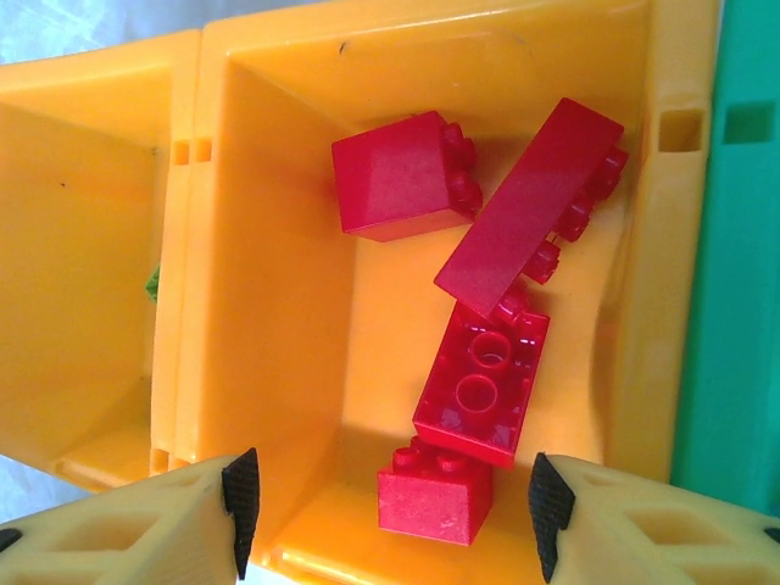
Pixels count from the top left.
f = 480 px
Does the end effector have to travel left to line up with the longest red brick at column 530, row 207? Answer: No.
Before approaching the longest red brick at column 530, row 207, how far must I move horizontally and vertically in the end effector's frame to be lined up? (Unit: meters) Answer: Move 0.039 meters right and 0.037 meters up.
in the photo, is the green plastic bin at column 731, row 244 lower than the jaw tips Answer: No.
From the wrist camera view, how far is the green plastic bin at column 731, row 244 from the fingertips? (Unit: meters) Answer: 0.073 meters in a straight line.
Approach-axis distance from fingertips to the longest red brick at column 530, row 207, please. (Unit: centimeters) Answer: Looks like 6.2 centimeters.
